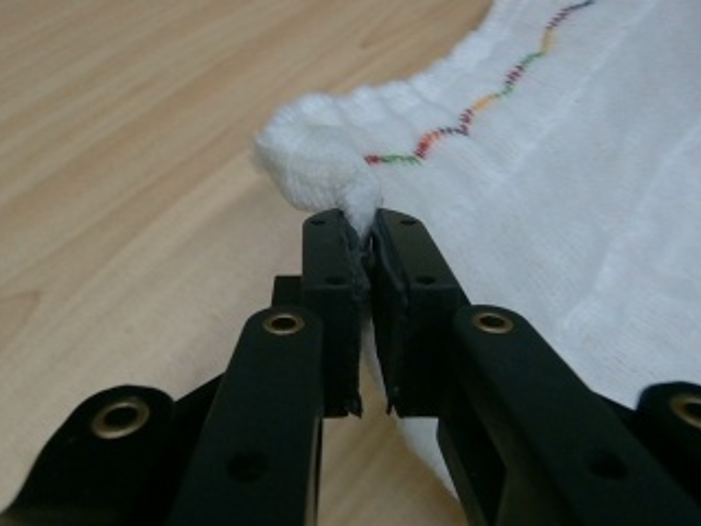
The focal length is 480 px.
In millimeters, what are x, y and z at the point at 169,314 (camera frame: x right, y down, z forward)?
(-60, 17, 156)

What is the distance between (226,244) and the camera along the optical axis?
0.558ft

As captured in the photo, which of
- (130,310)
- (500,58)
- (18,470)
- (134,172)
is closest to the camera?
(18,470)

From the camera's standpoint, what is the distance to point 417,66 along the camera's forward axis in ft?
0.728

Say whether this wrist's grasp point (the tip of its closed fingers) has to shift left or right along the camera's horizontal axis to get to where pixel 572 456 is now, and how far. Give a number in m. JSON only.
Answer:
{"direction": "right", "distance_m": 0.020}

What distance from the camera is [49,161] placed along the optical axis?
18.2cm

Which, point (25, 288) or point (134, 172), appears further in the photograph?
point (134, 172)

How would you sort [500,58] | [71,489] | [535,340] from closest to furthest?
[71,489] < [535,340] < [500,58]

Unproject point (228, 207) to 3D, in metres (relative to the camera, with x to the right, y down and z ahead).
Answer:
(-0.046, -0.021, 0.178)

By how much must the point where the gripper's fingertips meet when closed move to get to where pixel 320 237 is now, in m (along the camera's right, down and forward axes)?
(-0.010, -0.007, -0.013)

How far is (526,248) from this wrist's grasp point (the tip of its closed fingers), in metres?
0.084

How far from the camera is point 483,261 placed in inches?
6.54

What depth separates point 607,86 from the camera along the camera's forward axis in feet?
0.679

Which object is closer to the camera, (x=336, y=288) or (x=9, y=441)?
(x=336, y=288)

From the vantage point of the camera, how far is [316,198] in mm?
122

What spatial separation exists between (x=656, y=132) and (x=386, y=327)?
0.579 ft

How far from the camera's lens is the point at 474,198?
17.7 centimetres

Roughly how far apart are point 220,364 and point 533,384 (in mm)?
109

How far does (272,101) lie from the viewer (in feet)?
0.674

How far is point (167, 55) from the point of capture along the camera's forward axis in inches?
8.48

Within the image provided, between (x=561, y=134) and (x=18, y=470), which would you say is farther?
(x=561, y=134)

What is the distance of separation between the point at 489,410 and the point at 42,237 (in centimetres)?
16.7

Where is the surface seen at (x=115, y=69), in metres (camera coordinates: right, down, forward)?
(-0.107, -0.088, 0.209)

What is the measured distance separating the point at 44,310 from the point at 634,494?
0.549ft

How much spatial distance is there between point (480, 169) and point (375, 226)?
0.091m

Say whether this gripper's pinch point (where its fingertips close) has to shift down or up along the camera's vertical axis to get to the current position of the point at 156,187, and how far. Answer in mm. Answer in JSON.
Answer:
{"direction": "up", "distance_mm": 31}

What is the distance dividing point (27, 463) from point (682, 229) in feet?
0.771
